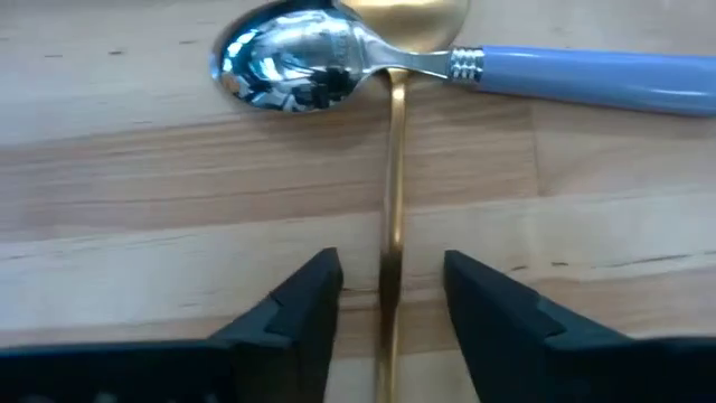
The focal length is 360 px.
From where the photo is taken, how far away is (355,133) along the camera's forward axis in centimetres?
10.6

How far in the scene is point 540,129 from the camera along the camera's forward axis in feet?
0.349

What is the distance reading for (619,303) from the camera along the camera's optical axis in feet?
0.343

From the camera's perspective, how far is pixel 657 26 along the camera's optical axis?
0.108 metres

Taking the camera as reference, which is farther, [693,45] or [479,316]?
[693,45]

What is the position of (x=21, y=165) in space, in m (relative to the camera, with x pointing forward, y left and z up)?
(0.104, 0.100, 0.011)

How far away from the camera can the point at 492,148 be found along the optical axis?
0.106m

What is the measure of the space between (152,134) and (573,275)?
0.129 m

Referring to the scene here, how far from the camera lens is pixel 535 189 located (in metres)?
0.106

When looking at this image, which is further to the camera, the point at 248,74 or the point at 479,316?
the point at 248,74

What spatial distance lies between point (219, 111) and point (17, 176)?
2.42 inches

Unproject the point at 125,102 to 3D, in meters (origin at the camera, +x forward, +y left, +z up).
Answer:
(0.105, 0.070, 0.029)

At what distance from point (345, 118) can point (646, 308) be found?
0.104 m

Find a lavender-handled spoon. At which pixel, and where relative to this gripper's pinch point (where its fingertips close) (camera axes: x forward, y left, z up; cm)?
(559,76), offset (-1.0, -4.3, 5.3)

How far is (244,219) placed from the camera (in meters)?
0.104

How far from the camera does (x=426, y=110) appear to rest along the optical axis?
0.106 meters

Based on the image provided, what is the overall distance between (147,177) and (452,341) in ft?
0.329
